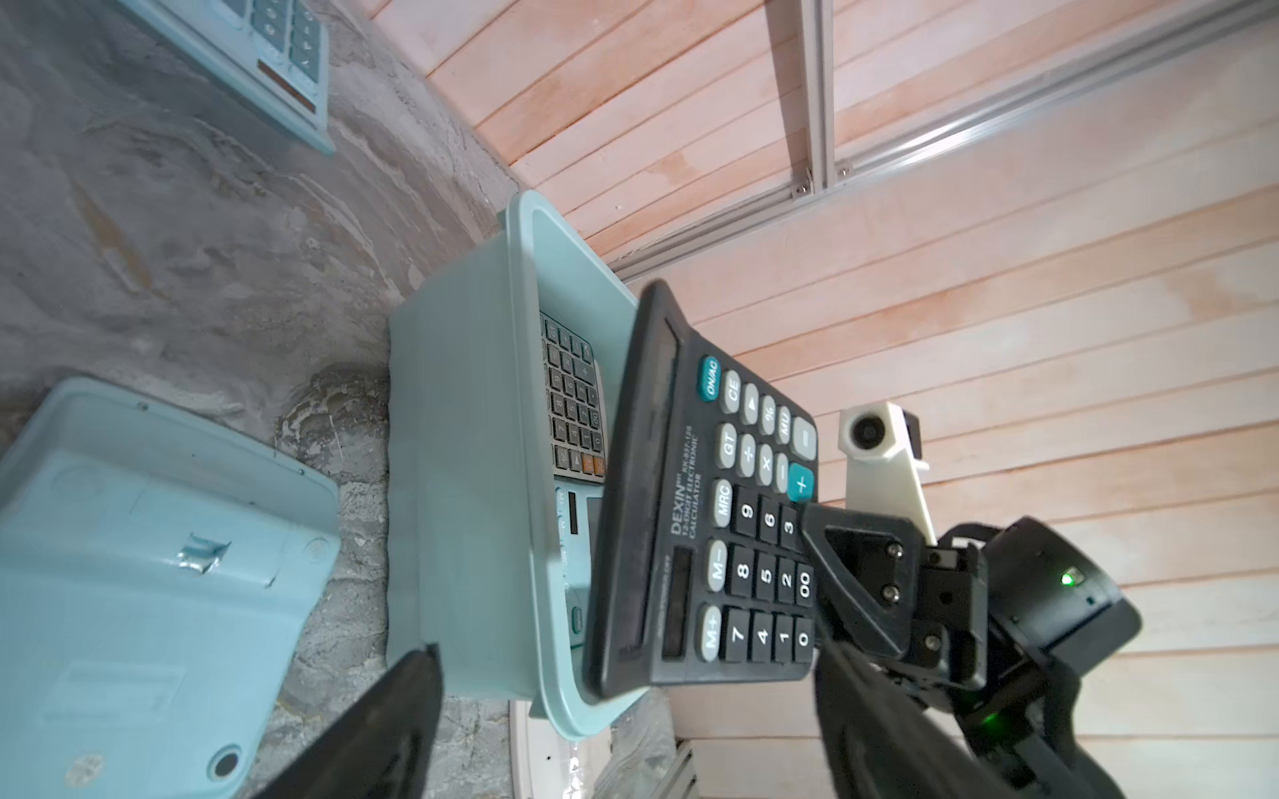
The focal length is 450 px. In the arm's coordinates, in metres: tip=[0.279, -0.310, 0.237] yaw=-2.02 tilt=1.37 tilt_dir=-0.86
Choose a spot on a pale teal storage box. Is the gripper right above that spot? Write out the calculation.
Pale teal storage box: pixel (477, 558)
Spot straight below the gripper: (147, 708)
Gap right in the picture ≈ 0.076 m
Gap up in the picture ≈ 0.066 m
Picture right, in the arm's axes = (cos(yaw), sin(yaw)) = (cos(-2.02), sin(-2.02)) = (-0.434, -0.901)
Picture up, in the arm's axes = (-sin(yaw), cos(yaw)) = (0.901, -0.434)
Move = gap right * picture right + gap up * picture up = 0.076 * (-0.434, -0.901) + 0.066 * (0.901, -0.434) = (0.026, -0.097) m
New position = tip + move = (0.279, -0.310) + (0.026, -0.097) = (0.305, -0.407) m
Length of the move = sqrt(0.026^2 + (-0.097)^2) = 0.100 m
Lined up (within 0.02 m)? 0.100 >= 0.02, so no
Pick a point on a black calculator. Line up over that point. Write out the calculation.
Black calculator: pixel (703, 586)
Spot straight below the gripper: (147, 708)
Gap right in the picture ≈ 0.064 m
Gap up in the picture ≈ 0.032 m
Picture right, in the arm's axes = (cos(yaw), sin(yaw)) = (cos(-2.02), sin(-2.02)) = (-0.434, -0.901)
Picture up, in the arm's axes = (-sin(yaw), cos(yaw)) = (0.901, -0.434)
Move = gap right * picture right + gap up * picture up = 0.064 * (-0.434, -0.901) + 0.032 * (0.901, -0.434) = (0.001, -0.072) m
New position = tip + move = (0.279, -0.310) + (0.001, -0.072) = (0.280, -0.382) m
Length of the move = sqrt(0.001^2 + (-0.072)^2) = 0.072 m
Lined up already (within 0.02 m)? 0.072 >= 0.02, so no
